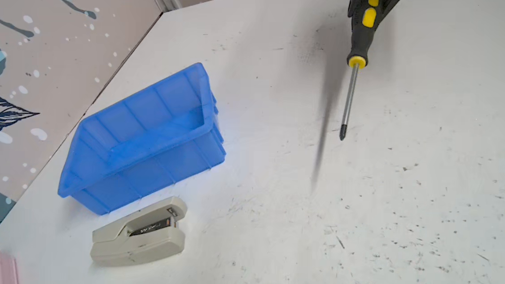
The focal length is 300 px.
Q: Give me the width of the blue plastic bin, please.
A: 20.4 cm.
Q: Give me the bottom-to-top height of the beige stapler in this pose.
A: 2.9 cm.
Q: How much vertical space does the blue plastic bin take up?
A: 6.0 cm.
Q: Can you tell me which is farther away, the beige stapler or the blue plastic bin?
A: The blue plastic bin.
